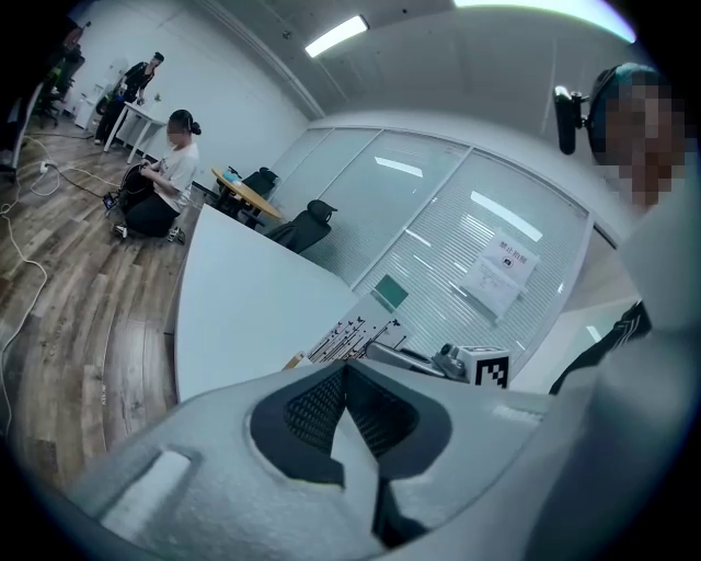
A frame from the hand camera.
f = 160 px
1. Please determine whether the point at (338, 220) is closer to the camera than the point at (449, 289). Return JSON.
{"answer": false}
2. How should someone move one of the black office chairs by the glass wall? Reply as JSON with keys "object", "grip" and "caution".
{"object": "black office chair", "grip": "hold the backrest and pull steadily", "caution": "keep it from bumping the glass wall"}
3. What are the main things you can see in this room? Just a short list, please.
People, tables, black chairs, glass partition, ceiling lights, cables, gripper
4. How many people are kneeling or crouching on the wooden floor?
One
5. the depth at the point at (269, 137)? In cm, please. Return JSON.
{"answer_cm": 282.2}
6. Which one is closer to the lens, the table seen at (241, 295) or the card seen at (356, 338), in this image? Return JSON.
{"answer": "card"}
